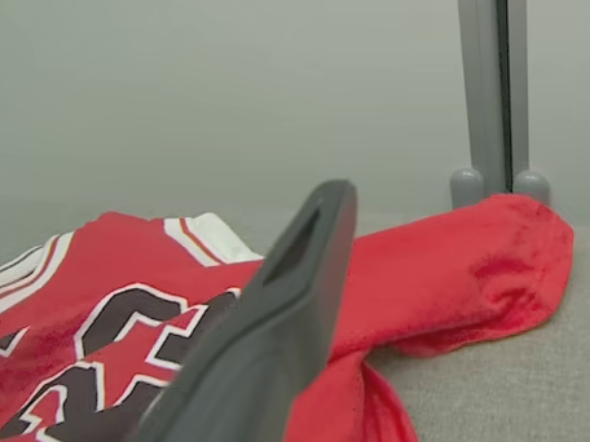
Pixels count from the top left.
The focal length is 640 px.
[request] Along the viewing direction, how far away is point (410, 132)? Answer in a sentence.
[reply] The camera sees point (410, 132) at a depth of 66.4 cm.
[request] Which is further into the scene, point (51, 98) or point (584, 353)? Answer in a sentence.
[reply] Of point (51, 98) and point (584, 353), the more distant from the viewpoint is point (51, 98).
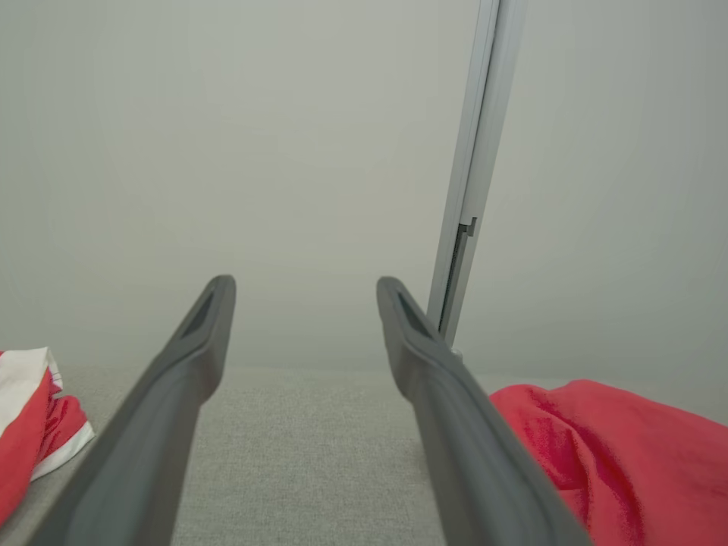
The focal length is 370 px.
[request] Along the viewing direction, how far away is point (531, 181)? Answer in a sentence.
[reply] The camera sees point (531, 181) at a depth of 66.2 cm.
[request] Which is further into the scene, point (384, 428) or point (688, 355)? Answer in a sentence.
[reply] Of point (384, 428) and point (688, 355), the more distant from the viewpoint is point (688, 355).
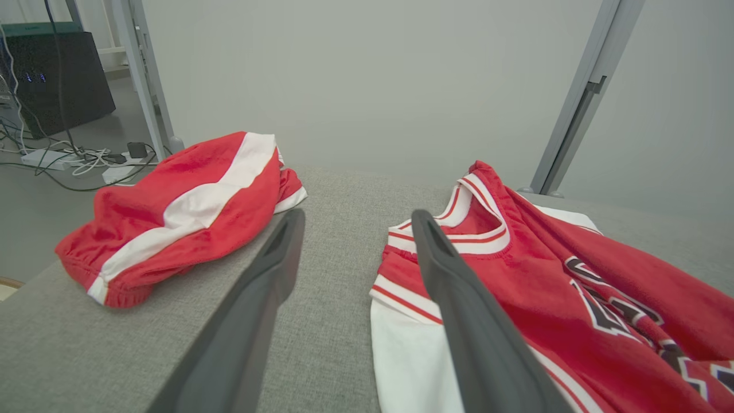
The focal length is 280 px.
[request] Along the viewing direction, how far away is point (593, 91)? Answer in a sentence.
[reply] The camera sees point (593, 91) at a depth of 54.9 cm.
[request] Which is further into the scene, point (143, 307) or point (538, 221)? Answer in a sentence.
[reply] Of point (143, 307) and point (538, 221), the more distant from the viewpoint is point (538, 221).
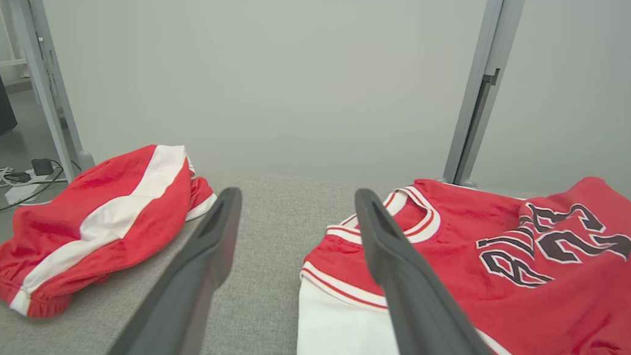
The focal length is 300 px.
[request] Along the viewing direction, how far away is point (243, 292)? Answer in a sentence.
[reply] The camera sees point (243, 292) at a depth of 24.3 cm.
[request] Which is further into the scene, point (111, 253) or point (528, 56)? Answer in a sentence.
[reply] Of point (111, 253) and point (528, 56), the more distant from the viewpoint is point (528, 56).
